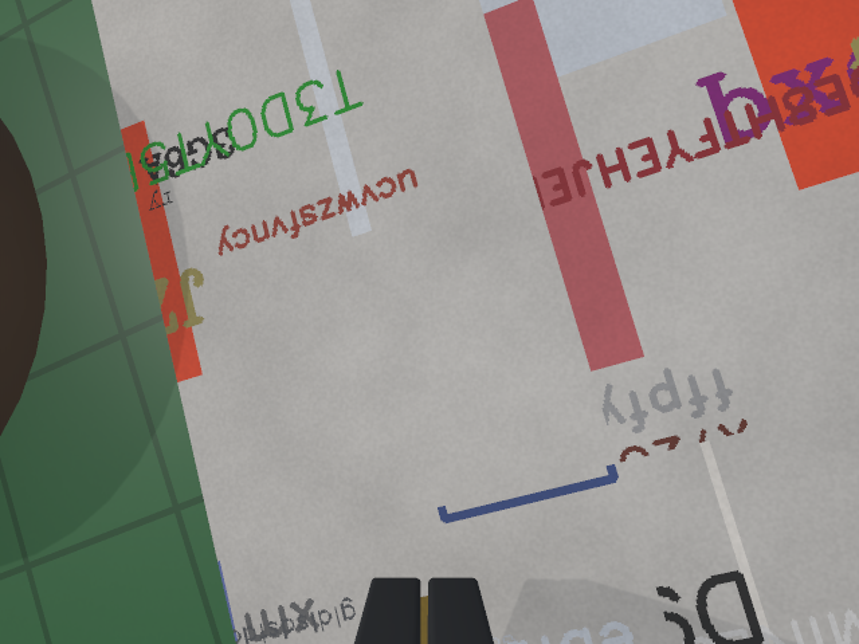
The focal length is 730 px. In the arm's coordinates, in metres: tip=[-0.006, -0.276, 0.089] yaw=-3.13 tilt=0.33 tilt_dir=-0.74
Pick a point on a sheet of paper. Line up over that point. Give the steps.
Sheet of paper: at (512, 305)
Going straight down, the gripper lands at: (440, 609)
Error right in the image ≈ 0.013 m
Error up in the image ≈ 0.053 m
Image right, in the arm's axes = (cos(yaw), sin(yaw)) = (cos(-3.13), sin(-3.13)) = (-1.000, -0.012)
Image up, in the arm's axes = (-sin(yaw), cos(yaw)) = (0.012, -1.000)
Move = error right * image right + error up * image up = 0.013 * (-1.000, -0.012) + 0.053 * (0.012, -1.000) = (-0.012, -0.053) m
New position = tip + move = (-0.006, -0.276) + (-0.012, -0.053) = (-0.018, -0.329) m
Distance to move = sqrt((-0.012)^2 + (-0.053)^2) = 0.054 m
Lined up already (within 0.02 m)? 0.054 >= 0.02, so no
